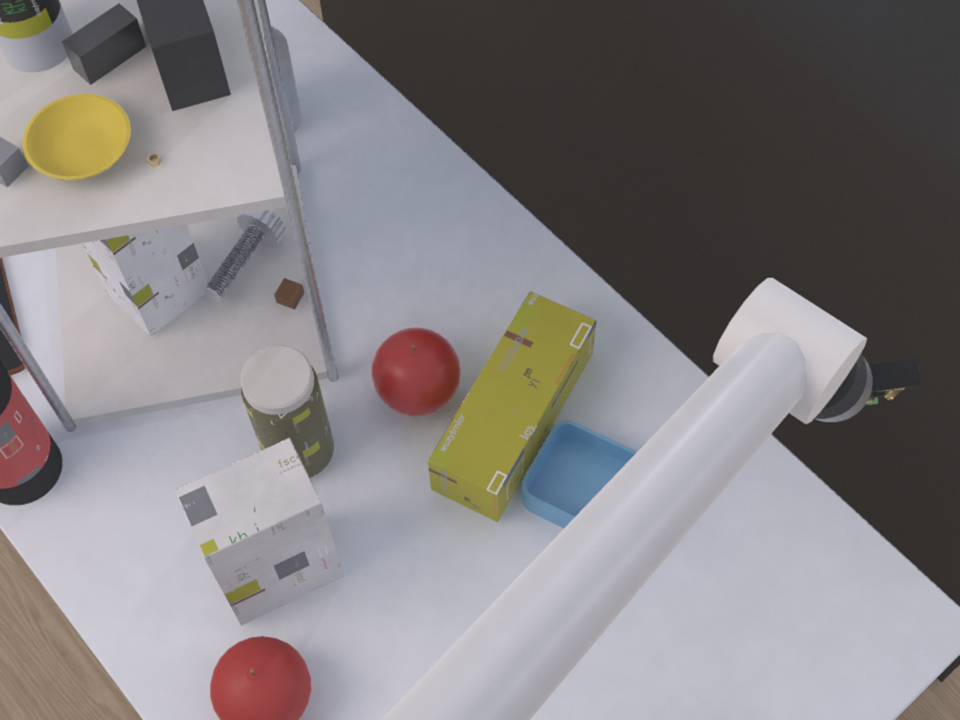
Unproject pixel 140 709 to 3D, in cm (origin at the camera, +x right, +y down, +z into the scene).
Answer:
(-29.0, 29.9, 115.9)

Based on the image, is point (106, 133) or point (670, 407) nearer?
point (106, 133)

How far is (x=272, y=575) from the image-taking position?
3.724 ft

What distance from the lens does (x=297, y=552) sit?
112.1cm

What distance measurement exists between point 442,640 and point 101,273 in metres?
0.477

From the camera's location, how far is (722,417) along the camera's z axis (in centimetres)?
70.3

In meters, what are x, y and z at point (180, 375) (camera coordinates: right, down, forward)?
(-0.287, 0.015, 1.300)

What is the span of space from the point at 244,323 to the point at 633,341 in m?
0.381

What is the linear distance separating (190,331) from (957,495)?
858 mm

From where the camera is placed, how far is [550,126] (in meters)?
1.748

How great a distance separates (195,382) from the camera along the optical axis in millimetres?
1296

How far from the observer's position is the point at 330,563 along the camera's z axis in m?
1.174

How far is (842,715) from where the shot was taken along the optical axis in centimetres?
114.7

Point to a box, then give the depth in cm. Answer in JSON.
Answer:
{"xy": [262, 531], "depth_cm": 105.6}

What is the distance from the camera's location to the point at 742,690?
3.802ft

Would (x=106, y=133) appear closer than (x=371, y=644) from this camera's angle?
Yes

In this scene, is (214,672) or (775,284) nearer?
(775,284)

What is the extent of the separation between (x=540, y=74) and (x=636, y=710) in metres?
0.845
